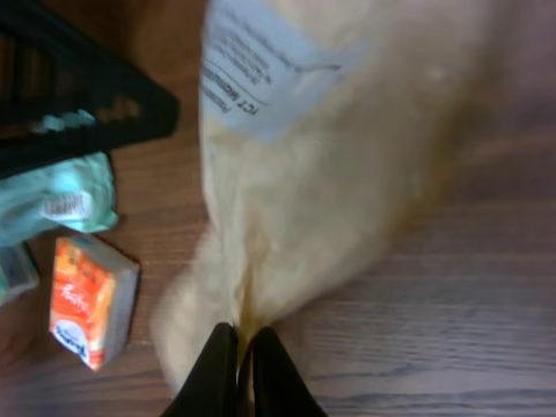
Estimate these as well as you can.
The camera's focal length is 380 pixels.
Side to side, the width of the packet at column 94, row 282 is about 53 mm.
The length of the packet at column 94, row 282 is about 79 mm.
